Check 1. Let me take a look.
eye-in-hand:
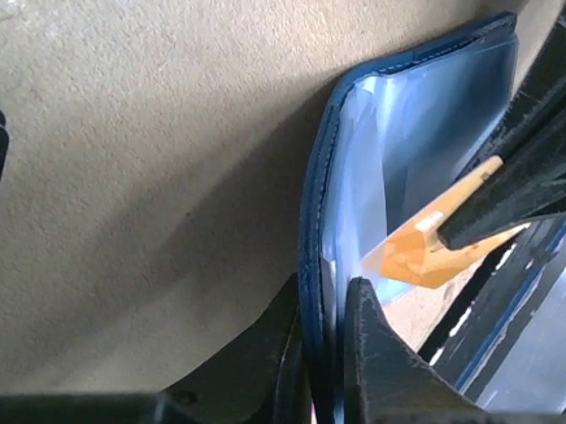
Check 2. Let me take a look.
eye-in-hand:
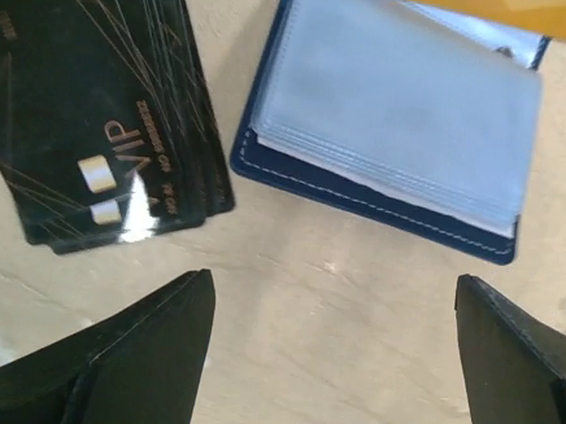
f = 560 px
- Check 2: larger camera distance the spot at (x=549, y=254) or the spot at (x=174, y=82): the spot at (x=549, y=254)
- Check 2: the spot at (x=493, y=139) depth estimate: 188 mm
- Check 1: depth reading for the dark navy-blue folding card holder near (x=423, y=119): 171 mm
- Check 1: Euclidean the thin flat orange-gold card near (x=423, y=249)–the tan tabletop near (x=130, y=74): 108 mm
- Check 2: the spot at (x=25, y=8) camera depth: 174 mm
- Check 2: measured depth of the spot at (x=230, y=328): 233 mm
